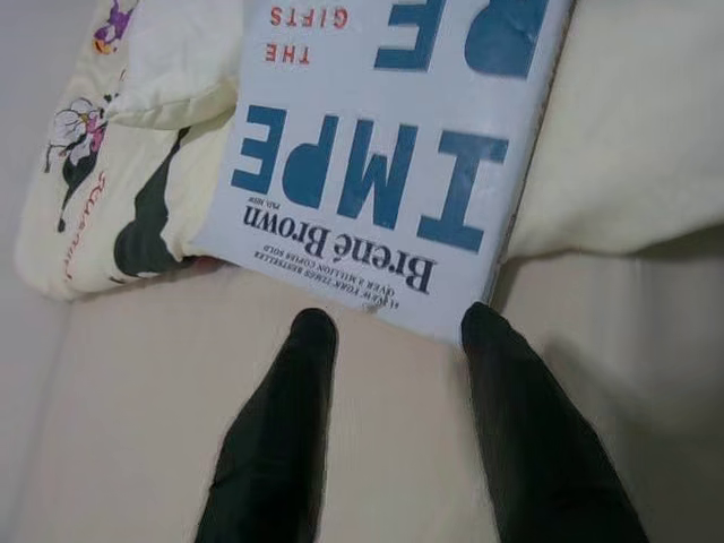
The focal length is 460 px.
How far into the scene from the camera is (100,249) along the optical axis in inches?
20.00

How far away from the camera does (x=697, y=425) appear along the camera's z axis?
0.133 m

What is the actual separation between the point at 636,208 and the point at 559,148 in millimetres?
30

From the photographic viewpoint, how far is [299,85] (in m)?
0.195

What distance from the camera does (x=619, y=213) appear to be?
0.424 ft

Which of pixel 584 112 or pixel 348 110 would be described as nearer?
pixel 584 112

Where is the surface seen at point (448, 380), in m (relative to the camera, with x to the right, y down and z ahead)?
(0.031, 0.041, 0.174)

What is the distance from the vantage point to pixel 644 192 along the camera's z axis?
12.5 cm

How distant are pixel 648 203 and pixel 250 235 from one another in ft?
0.506

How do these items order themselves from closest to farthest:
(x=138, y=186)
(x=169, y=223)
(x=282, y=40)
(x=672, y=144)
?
(x=672, y=144) → (x=282, y=40) → (x=169, y=223) → (x=138, y=186)

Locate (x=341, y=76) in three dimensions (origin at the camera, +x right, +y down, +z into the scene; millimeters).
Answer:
(-10, -79, 185)

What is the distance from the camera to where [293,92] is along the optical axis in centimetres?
19.6

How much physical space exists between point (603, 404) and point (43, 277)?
2.702 feet

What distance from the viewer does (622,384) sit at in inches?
5.52

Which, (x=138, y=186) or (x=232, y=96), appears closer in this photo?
(x=232, y=96)

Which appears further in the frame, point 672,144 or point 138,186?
point 138,186

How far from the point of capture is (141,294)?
478mm

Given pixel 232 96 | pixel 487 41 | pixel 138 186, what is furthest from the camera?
pixel 138 186

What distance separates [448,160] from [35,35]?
936mm

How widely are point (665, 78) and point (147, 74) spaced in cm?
29.6

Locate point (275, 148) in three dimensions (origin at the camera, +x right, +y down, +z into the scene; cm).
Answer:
(-4.0, -5.4, 20.2)

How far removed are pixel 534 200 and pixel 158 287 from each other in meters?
0.392

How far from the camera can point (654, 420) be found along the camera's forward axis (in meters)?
0.137
